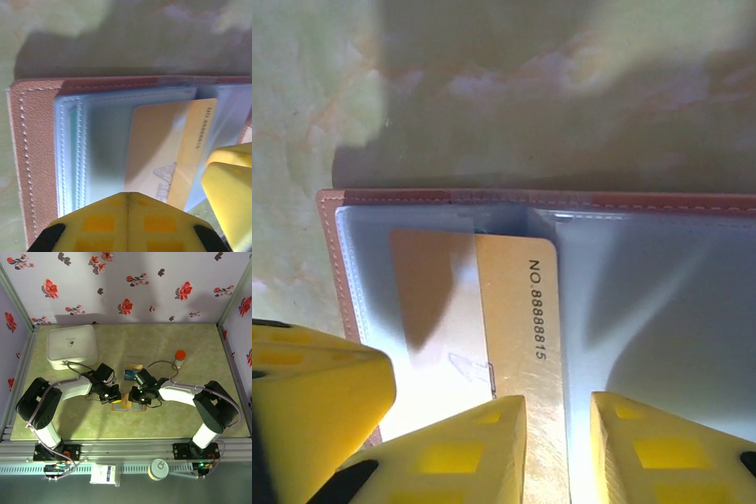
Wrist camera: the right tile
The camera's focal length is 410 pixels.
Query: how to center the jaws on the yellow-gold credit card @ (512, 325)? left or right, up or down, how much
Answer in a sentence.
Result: The lateral and vertical move bringing the gripper in line with the yellow-gold credit card @ (512, 325) is 1.2 centimeters left and 1.0 centimeters up.
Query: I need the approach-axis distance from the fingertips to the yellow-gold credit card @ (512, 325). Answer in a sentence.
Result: The axial distance from the jaws to the yellow-gold credit card @ (512, 325) is 2.0 centimeters.
